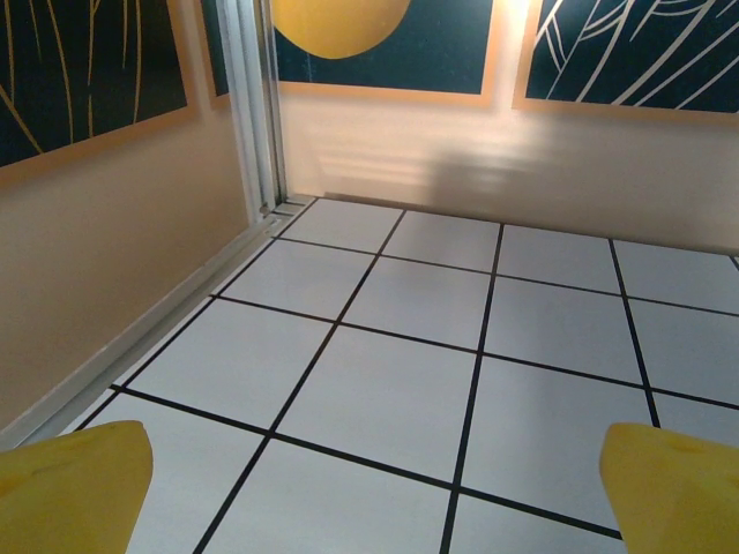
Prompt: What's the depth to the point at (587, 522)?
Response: 8.0 in

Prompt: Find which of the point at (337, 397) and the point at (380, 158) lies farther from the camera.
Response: The point at (380, 158)

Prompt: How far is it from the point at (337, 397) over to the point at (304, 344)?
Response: 2.1 in

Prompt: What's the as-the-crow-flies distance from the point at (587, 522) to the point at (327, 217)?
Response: 13.5 in

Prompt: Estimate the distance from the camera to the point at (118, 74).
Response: 13.4 in

